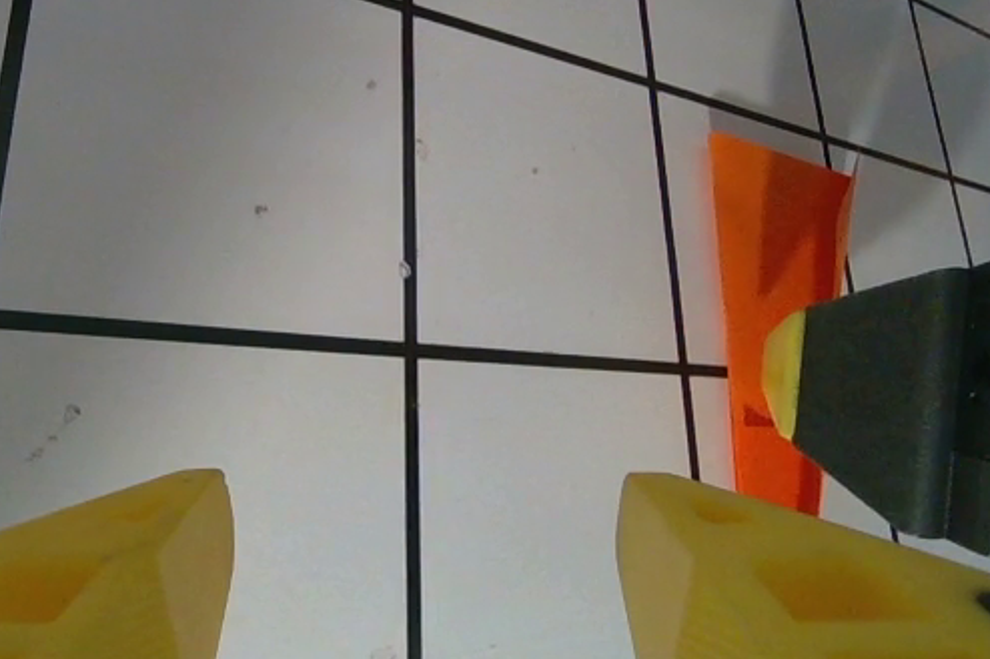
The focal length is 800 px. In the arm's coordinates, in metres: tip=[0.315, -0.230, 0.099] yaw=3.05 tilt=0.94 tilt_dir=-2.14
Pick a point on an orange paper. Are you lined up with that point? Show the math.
Orange paper: at (782, 207)
Going straight down, the gripper lands at: (193, 506)
Gap right in the picture: about 0.209 m
Gap up in the picture: about 0.106 m
Picture right, in the arm's axes = (cos(yaw), sin(yaw)) = (cos(3.05), sin(3.05)) = (-0.996, 0.091)
Picture up, in the arm's axes = (-sin(yaw), cos(yaw)) = (-0.091, -0.996)
Move = gap right * picture right + gap up * picture up = 0.209 * (-0.996, 0.091) + 0.106 * (-0.091, -0.996) = (-0.218, -0.087) m
Target = tip + move = (0.315, -0.230) + (-0.218, -0.087) = (0.097, -0.317) m
Distance to move = sqrt((-0.218)^2 + (-0.087)^2) = 0.235 m
Lined up (within 0.02 m)? 0.235 >= 0.02, so no
